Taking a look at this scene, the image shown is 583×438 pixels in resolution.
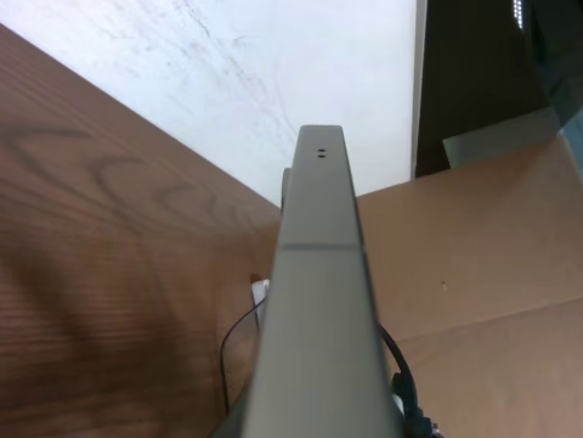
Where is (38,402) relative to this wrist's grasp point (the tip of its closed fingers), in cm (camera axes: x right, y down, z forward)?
(-17.9, 9.0, 18.7)

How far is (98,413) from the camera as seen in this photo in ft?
1.072

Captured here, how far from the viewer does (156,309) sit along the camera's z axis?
17.18 inches

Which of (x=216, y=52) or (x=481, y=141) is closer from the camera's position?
(x=216, y=52)

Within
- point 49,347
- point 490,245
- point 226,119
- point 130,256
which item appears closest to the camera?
point 49,347

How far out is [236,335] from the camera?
604mm

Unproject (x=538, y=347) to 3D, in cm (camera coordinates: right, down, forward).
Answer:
(60.3, 31.3, 90.7)

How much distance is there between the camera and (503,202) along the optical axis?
0.981m

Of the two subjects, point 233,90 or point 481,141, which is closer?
point 233,90

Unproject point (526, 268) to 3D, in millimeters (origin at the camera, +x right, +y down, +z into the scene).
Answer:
(592, 124, 942)

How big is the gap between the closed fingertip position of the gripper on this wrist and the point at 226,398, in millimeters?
482

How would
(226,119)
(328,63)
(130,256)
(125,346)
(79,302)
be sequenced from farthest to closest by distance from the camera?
(226,119), (328,63), (130,256), (125,346), (79,302)

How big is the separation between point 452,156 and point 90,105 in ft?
2.930

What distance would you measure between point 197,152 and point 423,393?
0.795 meters

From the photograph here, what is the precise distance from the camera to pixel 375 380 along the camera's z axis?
0.060 m

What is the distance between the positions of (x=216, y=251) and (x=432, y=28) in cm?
46.7

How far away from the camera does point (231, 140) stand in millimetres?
643

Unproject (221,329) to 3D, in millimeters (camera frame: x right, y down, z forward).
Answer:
(-97, 155, 568)

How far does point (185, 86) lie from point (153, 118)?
7.9 cm

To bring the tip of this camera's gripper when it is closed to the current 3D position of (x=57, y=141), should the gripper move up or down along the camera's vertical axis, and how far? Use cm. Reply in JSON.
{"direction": "up", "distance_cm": 10.3}

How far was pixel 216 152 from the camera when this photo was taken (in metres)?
0.669

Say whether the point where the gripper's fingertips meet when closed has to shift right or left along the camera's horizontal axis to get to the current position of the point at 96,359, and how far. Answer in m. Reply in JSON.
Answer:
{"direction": "left", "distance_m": 0.168}

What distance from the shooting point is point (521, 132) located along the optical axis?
99.4 cm

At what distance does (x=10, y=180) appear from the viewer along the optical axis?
31.1 centimetres

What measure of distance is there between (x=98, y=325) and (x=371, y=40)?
0.421 m

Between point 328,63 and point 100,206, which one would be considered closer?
point 100,206

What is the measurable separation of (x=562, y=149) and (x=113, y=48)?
40.69 inches
